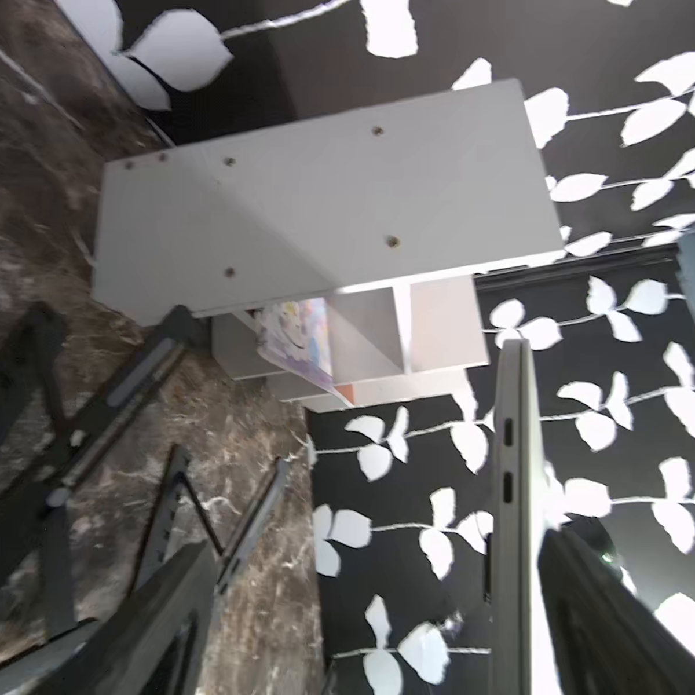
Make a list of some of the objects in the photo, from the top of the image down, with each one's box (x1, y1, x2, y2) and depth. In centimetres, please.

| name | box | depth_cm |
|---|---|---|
| white wooden shelf | [213, 277, 488, 411] | 59.2 |
| colorful book | [255, 298, 349, 403] | 40.1 |

